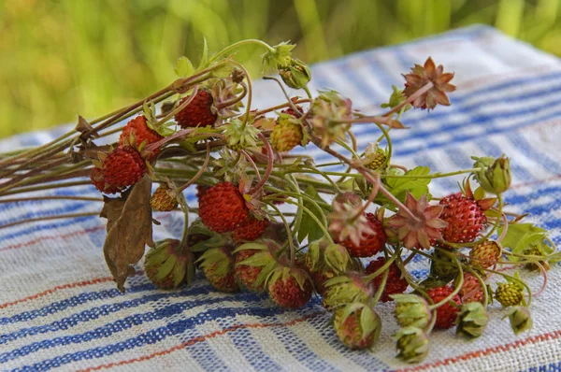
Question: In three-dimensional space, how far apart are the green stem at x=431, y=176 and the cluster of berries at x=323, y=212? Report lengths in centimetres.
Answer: 3.3 cm.

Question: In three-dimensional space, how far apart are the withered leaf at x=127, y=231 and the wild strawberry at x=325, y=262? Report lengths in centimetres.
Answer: 5.7 cm.

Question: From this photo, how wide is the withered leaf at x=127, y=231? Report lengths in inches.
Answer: 0.6 in.

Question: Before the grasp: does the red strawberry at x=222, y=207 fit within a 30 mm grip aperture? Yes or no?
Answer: Yes.

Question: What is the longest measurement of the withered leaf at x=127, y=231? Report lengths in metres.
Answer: 0.031 m.

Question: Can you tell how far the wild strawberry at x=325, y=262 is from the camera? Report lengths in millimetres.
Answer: 303 mm.

